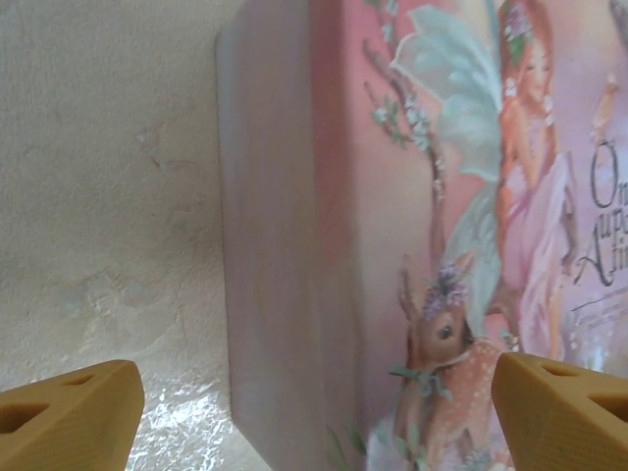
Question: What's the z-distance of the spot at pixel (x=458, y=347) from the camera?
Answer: Its depth is about 10.3 centimetres.

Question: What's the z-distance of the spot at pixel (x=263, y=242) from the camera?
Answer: Its depth is about 11.8 centimetres.

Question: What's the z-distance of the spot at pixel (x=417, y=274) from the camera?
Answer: Its depth is about 9.2 centimetres.

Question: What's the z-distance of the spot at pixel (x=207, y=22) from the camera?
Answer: Its depth is about 14.8 centimetres.

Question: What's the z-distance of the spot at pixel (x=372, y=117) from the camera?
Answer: Its depth is about 8.4 centimetres.

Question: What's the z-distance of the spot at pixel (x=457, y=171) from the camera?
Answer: Its depth is about 10.0 centimetres.

